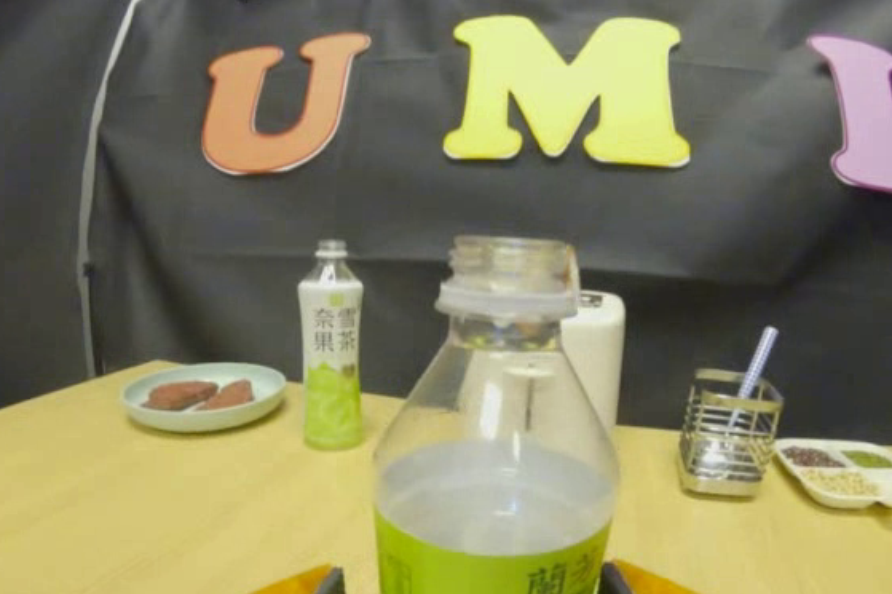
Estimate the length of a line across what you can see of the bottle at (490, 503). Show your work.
Actual size ≈ 5.8 cm
Edge pixels: (375, 503), (613, 503)
Apparent size = 613 − 375 = 238 px
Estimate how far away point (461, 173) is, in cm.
63.8
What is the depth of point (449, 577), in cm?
11.3
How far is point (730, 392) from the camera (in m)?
0.487
